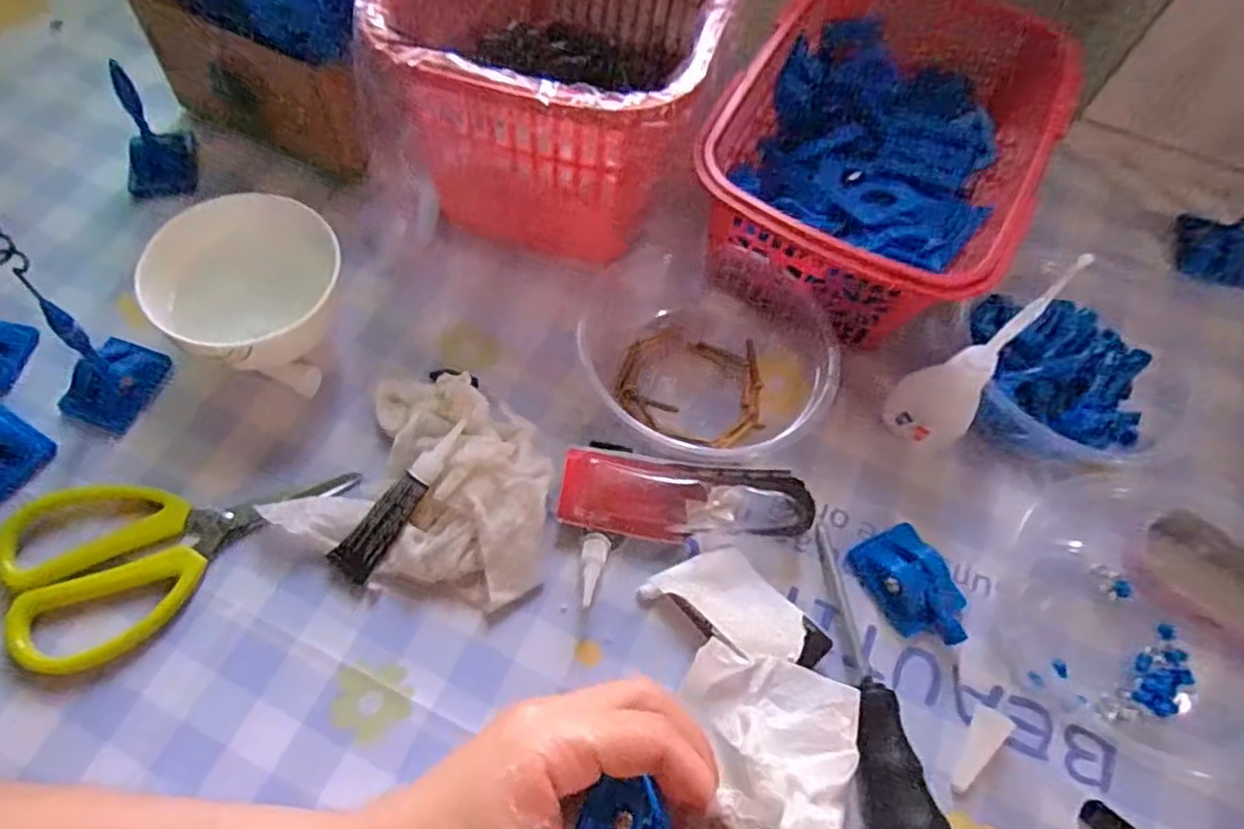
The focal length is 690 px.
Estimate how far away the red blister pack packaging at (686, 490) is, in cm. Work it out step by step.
Edges: (558, 488), (816, 519)
Real size ≈ 11.8 cm
Size in pixels = sqrt((816 - 558)^2 + (519 - 488)^2) = 260 px
Depth = focal length * real size / size in pixels = 690 * 11.8 / 260 = 31.3 cm
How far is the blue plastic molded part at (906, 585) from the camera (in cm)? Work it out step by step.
Edges: (874, 534), (956, 645)
Real size ≈ 6.1 cm
Size in pixels = sqrt((956 - 874)^2 + (645 - 534)^2) = 138 px
Depth = focal length * real size / size in pixels = 690 * 6.1 / 138 = 30.5 cm
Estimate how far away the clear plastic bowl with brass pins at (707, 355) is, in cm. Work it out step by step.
Edges: (577, 351), (840, 351)
Real size ≈ 12.9 cm
Size in pixels = 840 - 577 = 263 px
Depth = focal length * real size / size in pixels = 690 * 12.9 / 263 = 33.8 cm
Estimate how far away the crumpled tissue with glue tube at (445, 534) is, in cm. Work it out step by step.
Edges: (260, 511), (553, 472)
Real size ≈ 13.4 cm
Size in pixels = sqrt((553 - 260)^2 + (511 - 472)^2) = 296 px
Depth = focal length * real size / size in pixels = 690 * 13.4 / 296 = 31.2 cm
